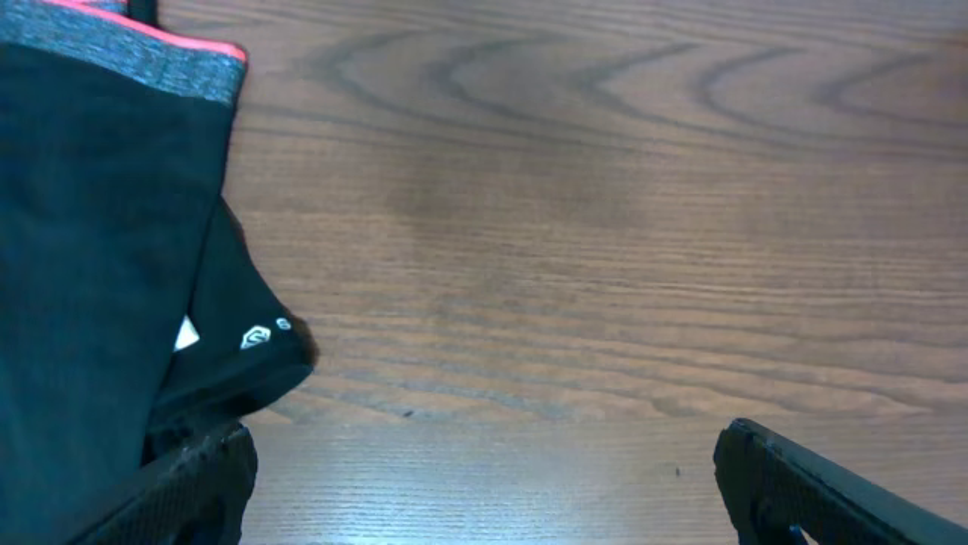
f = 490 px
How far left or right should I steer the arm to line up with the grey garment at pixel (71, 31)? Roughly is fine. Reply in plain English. Close to 27 cm left.
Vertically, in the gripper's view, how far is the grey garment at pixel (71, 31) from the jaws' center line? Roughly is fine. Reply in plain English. I'd say 7 cm up.
